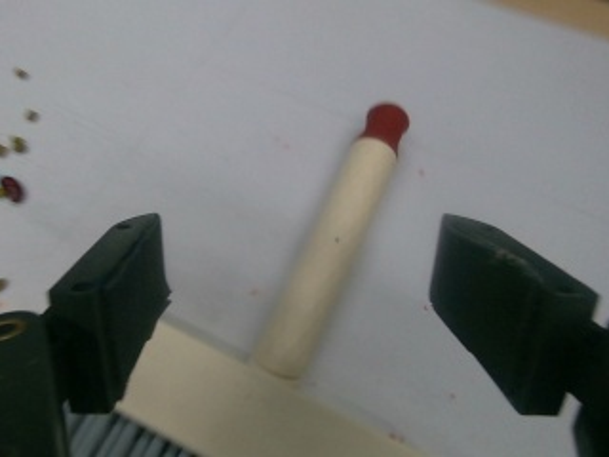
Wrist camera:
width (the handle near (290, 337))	2.2 cm.
